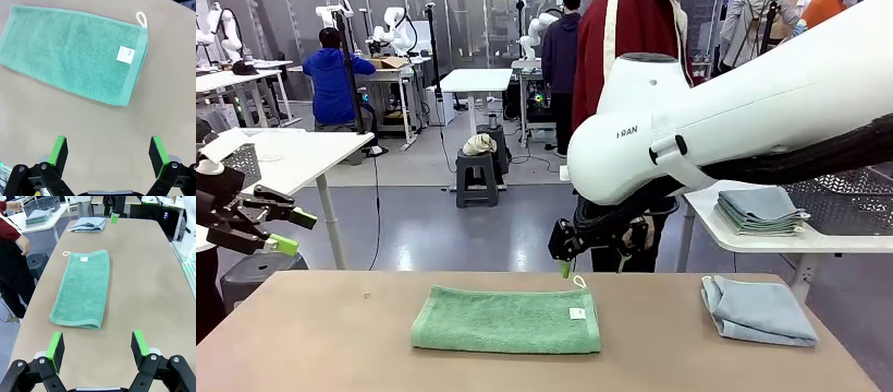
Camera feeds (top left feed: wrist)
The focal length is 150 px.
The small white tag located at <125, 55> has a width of 3 centimetres.
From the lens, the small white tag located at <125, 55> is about 30 centimetres away.
